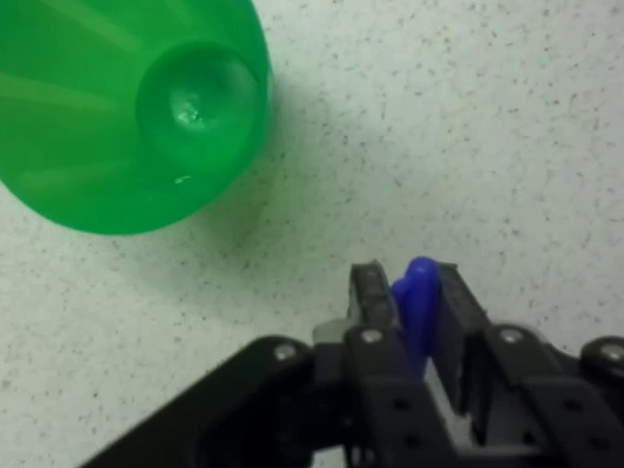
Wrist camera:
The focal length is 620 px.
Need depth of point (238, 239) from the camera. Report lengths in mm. 230 millimetres
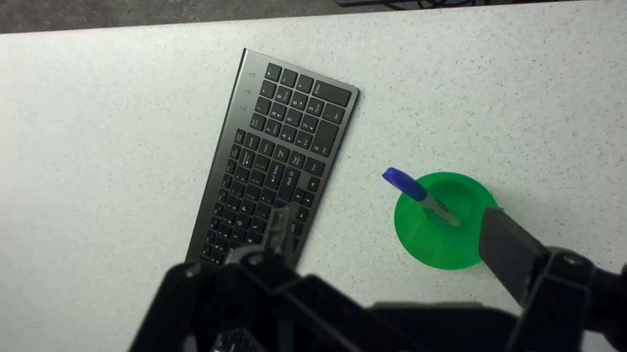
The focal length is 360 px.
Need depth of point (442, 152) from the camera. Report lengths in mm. 351 millimetres
